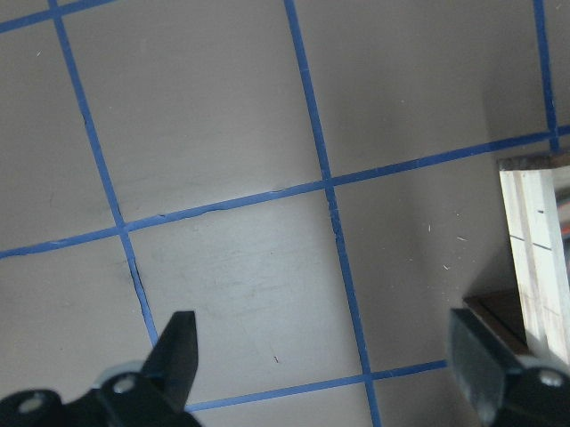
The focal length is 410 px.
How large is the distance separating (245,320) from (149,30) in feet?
1.094

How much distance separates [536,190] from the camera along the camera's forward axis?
1.080ft

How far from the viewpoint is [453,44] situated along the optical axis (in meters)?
0.426

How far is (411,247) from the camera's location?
452mm

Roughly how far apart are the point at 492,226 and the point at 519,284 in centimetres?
8.5

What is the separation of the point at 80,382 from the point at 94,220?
198 mm

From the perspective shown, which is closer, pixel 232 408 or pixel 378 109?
pixel 378 109

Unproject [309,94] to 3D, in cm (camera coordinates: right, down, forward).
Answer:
(2.2, -12.5, 43.7)

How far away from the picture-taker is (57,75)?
0.446m

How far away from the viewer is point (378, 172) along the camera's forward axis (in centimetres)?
44.3

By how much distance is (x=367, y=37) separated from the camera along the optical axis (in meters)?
0.429

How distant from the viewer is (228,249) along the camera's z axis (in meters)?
0.460

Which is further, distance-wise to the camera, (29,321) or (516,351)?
(29,321)

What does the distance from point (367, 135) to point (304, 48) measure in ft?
0.371

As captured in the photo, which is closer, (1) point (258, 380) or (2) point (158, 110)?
(2) point (158, 110)

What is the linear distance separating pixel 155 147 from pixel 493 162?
364mm

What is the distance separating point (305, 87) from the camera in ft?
1.434

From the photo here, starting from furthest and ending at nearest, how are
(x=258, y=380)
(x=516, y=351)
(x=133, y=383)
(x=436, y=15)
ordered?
(x=258, y=380) → (x=436, y=15) → (x=516, y=351) → (x=133, y=383)

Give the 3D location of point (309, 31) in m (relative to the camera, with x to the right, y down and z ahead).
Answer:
(0.022, -0.190, 0.431)

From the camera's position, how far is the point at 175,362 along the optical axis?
0.110m

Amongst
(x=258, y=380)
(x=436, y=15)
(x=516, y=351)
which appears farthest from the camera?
(x=258, y=380)

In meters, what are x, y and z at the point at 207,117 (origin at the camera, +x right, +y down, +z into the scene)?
(-0.087, -0.102, 0.444)

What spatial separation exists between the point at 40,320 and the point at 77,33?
328mm
